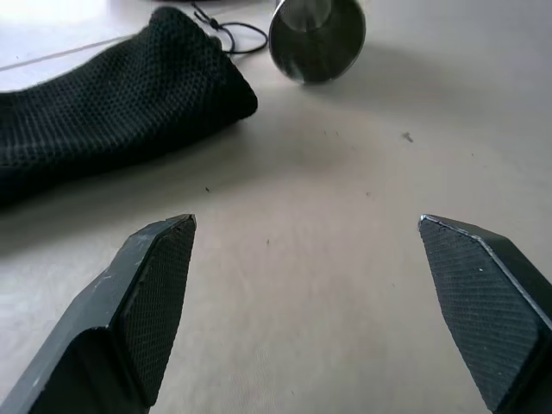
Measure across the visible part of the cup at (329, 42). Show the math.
True size: about 6.4 cm
Edges: (269, 42), (364, 42)
Apparent size = 364 - 269 = 95 px
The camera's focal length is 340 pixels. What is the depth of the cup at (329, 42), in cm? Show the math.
Depth = focal length * true size / apparent size = 340 * 6.4 / 95 = 22.9 cm
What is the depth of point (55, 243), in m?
0.147
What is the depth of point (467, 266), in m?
0.078
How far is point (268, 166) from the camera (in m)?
0.184
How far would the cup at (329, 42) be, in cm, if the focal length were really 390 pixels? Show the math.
Depth = focal length * true size / apparent size = 390 * 6.4 / 95 = 26.3 cm
